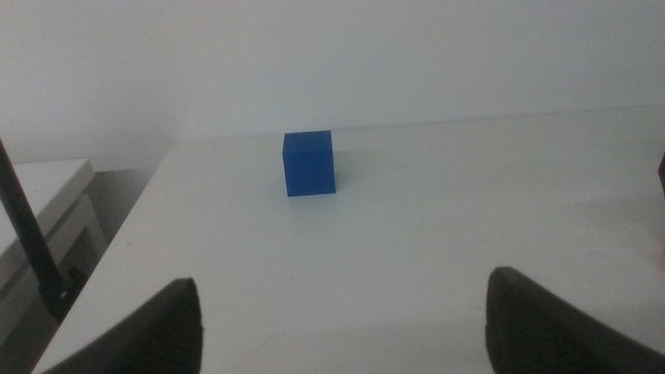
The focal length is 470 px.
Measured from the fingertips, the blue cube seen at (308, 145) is 37cm away.
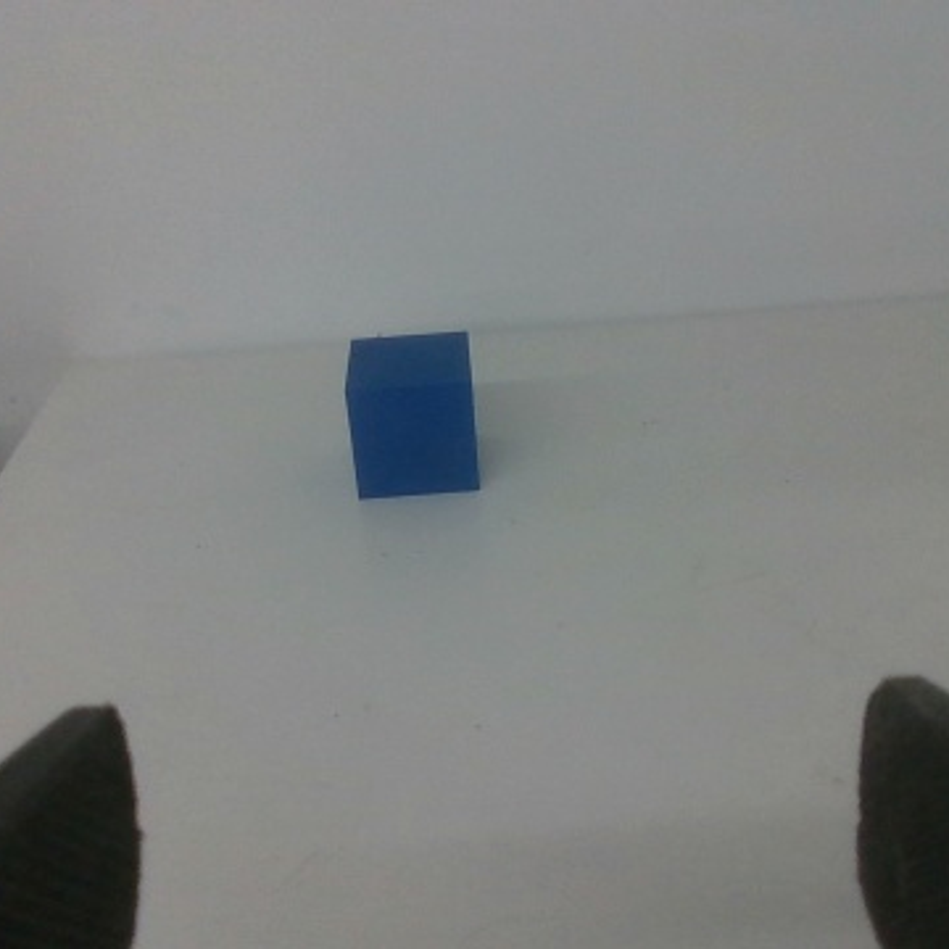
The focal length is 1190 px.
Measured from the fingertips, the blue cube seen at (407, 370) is 37cm away.
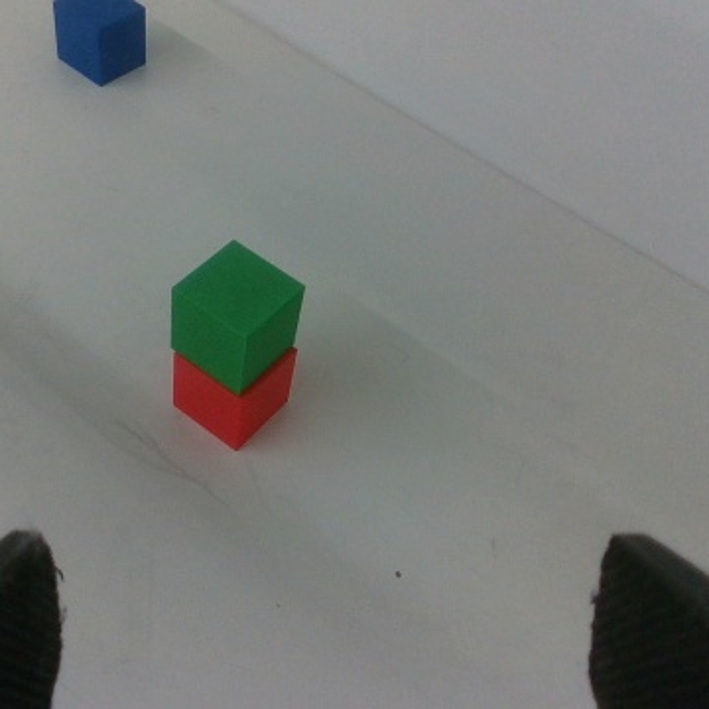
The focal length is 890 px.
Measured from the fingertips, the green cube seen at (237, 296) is 35cm away.
